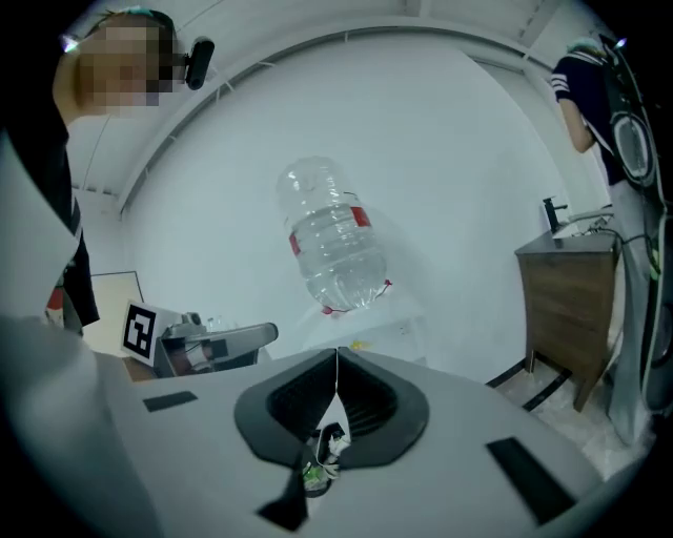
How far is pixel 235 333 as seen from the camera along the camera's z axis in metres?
0.150

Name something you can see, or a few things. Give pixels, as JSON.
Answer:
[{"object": "plain white wall", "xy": [421, 159]}, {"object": "faucet", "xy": [552, 215]}]
